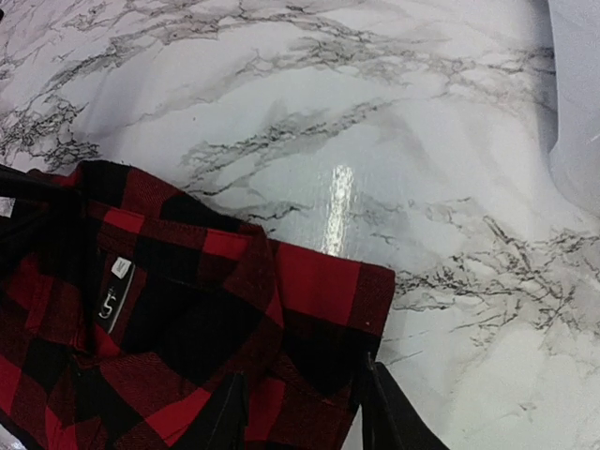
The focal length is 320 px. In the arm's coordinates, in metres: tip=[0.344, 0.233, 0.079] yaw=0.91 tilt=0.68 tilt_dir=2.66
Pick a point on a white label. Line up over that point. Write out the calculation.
White label: pixel (122, 264)
Where the gripper would land: (309, 357)
Gap right in the picture ≈ -0.087 m
Gap up in the picture ≈ 0.042 m
Picture right, in the arm's axes = (cos(yaw), sin(yaw)) = (cos(0.91), sin(0.91)) = (0.614, 0.790)
Picture up, in the arm's axes = (-sin(yaw), cos(yaw)) = (-0.790, 0.614)
Move = gap right * picture right + gap up * picture up = -0.087 * (0.614, 0.790) + 0.042 * (-0.790, 0.614) = (-0.087, -0.043) m
New position = tip + move = (0.344, 0.233) + (-0.087, -0.043) = (0.257, 0.190) m
Length of the move = sqrt((-0.087)^2 + (-0.043)^2) = 0.097 m
Already lined up (within 0.02 m)? 0.097 >= 0.02, so no
